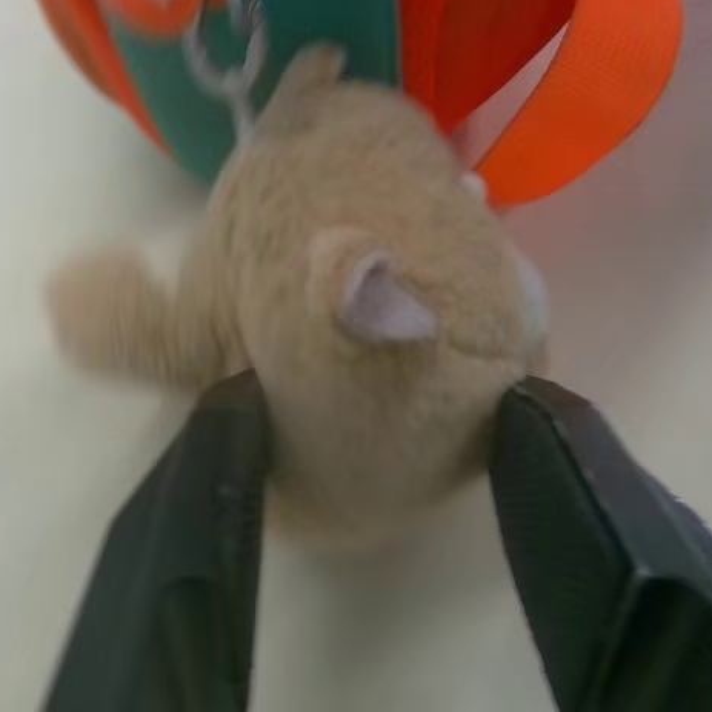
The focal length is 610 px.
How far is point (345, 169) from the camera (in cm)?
9.2
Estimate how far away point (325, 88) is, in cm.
10.5
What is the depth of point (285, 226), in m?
0.087
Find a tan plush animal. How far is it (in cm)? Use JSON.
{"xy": [354, 274], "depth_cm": 8.0}
